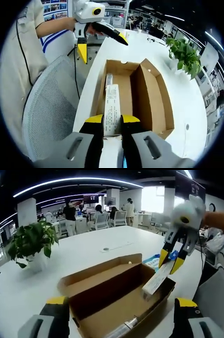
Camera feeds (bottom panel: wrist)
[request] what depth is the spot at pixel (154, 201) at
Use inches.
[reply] 157.4 in
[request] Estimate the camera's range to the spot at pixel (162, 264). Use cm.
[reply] 21.1 cm
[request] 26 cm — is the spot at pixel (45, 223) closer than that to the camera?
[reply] no
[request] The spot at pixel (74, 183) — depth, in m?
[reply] 3.461 m
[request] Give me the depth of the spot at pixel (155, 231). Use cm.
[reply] 373.1 cm
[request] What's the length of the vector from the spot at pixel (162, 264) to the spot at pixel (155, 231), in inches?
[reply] 160.5 in
